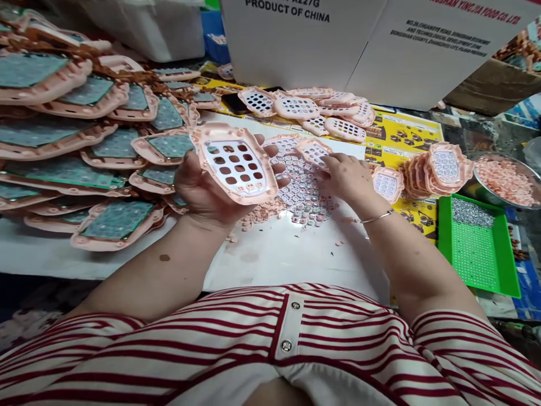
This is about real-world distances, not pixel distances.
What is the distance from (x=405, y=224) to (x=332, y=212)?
132 mm

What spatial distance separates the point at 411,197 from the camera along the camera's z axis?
0.36m

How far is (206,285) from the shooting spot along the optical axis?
294 millimetres

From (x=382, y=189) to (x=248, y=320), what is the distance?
34.5 centimetres

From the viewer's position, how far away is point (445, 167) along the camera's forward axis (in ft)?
0.93

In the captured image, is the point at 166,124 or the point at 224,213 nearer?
the point at 224,213

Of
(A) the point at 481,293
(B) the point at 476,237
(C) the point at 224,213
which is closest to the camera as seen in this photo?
(C) the point at 224,213

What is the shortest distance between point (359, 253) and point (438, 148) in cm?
30.8

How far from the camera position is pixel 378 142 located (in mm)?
426

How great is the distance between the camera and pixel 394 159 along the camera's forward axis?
40.8cm

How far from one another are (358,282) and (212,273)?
0.24 metres

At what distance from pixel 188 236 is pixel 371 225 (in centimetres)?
24.4

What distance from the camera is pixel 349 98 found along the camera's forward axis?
1.312 ft

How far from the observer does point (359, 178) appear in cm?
26.8

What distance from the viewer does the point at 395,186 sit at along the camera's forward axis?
337 millimetres

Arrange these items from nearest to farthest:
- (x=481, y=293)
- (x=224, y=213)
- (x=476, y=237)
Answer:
(x=224, y=213), (x=481, y=293), (x=476, y=237)

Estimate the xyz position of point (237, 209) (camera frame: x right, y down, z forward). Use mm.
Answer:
(-39, 12, 247)

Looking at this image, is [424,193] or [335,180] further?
[424,193]

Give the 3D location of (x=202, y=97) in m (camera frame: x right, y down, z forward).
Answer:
(-0.131, -0.281, 0.406)

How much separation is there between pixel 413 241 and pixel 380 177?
0.21 metres

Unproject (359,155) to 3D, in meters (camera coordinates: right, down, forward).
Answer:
(0.214, -0.153, 0.403)

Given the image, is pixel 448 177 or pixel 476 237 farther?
pixel 476 237

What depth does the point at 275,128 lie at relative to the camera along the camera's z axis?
417 mm
